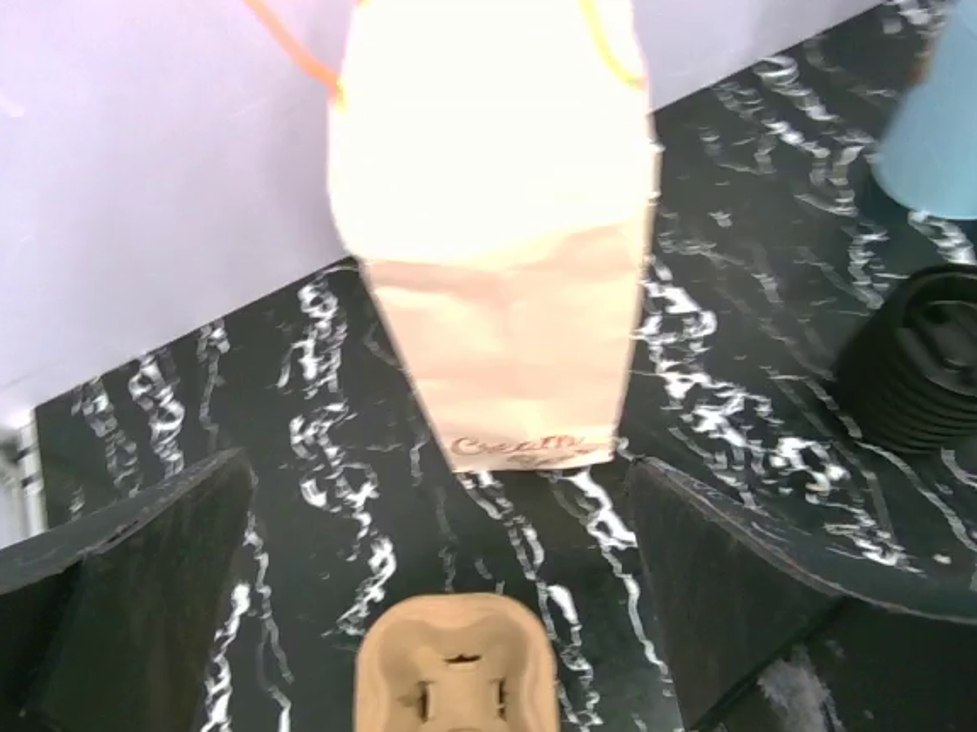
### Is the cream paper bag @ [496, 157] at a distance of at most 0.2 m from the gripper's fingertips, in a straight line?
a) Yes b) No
a

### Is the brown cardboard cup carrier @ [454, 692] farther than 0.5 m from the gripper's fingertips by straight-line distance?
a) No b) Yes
a

